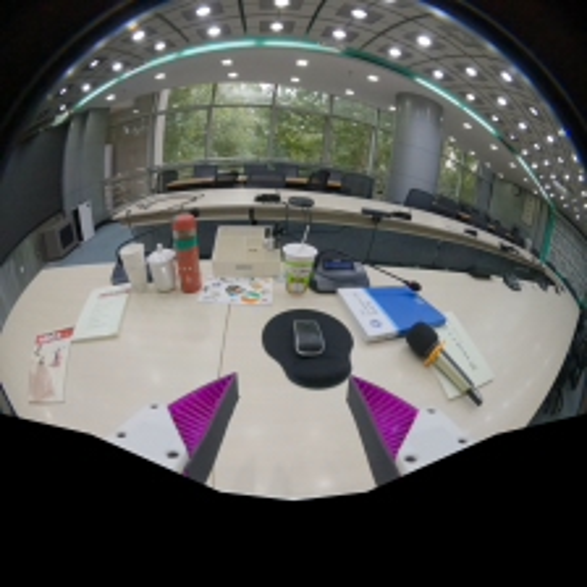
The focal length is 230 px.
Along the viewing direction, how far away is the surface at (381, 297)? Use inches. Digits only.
25.7

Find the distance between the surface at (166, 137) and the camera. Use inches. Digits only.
145.3

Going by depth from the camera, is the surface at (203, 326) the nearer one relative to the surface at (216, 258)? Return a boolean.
True

